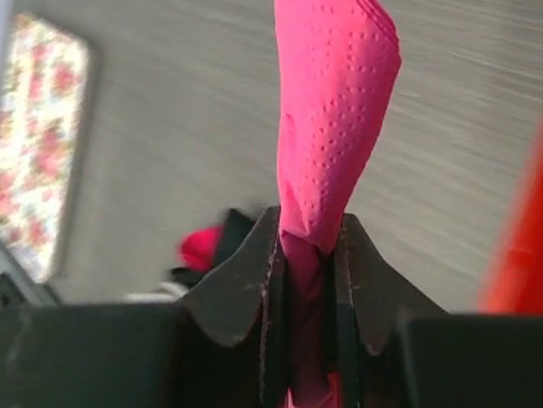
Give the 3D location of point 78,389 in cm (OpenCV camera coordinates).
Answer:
(-1.1, 1.0, 3.4)

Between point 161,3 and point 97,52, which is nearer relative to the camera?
point 161,3

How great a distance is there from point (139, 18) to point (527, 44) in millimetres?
406

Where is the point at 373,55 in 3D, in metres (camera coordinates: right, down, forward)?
(0.016, -0.023, 0.088)

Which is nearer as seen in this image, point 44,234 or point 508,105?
point 508,105

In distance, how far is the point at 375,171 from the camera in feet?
1.237

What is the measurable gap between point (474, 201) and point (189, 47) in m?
0.308

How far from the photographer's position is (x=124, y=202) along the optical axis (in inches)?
24.07

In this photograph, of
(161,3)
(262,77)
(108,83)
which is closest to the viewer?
(262,77)

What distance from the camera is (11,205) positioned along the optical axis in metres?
0.818

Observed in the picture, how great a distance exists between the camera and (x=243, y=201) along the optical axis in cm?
47.6

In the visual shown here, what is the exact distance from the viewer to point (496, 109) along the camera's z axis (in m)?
0.313

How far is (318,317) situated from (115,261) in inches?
21.57

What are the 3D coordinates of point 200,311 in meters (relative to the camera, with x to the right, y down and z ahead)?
(-0.010, 0.015, 0.084)

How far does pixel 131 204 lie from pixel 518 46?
41.8cm

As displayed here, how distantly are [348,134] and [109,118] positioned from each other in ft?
1.872

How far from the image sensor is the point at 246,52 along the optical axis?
1.528 ft

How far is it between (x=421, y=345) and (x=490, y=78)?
0.312m

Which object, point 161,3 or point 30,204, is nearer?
point 161,3

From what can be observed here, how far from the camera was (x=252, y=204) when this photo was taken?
0.468m

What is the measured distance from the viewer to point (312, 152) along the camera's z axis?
0.098 metres

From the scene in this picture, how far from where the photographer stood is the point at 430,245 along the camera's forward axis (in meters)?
0.350

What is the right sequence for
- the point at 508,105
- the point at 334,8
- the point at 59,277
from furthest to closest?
the point at 59,277 > the point at 508,105 > the point at 334,8
